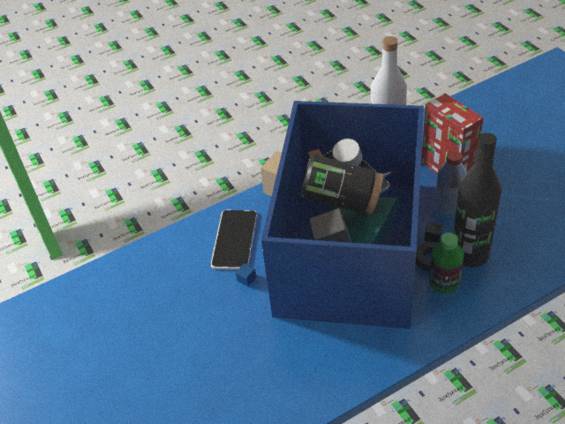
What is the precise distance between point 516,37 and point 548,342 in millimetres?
1651

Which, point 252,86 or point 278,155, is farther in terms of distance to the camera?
point 252,86

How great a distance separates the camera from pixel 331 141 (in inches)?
63.46

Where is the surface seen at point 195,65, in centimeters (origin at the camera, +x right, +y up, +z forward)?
(-39.9, 67.0, 352.4)

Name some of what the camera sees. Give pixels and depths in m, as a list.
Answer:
- bottle (448,185): 1.531 m
- block (330,227): 1.390 m

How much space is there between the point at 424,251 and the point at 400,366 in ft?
0.864

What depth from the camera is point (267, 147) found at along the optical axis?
3099 millimetres

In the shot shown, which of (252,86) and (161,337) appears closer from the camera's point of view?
(161,337)

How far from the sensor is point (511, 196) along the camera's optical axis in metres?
1.632

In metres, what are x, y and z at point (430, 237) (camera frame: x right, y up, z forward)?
(0.298, -0.051, 1.547)

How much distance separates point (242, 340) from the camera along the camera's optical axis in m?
1.430

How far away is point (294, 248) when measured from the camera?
4.281ft

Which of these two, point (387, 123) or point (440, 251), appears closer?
point (440, 251)

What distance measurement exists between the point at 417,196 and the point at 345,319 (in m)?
0.269

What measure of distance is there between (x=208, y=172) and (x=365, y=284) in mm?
1753

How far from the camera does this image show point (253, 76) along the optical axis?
3.434 meters

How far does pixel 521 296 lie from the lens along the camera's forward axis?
4.763 ft

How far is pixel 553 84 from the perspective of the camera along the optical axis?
188.0cm
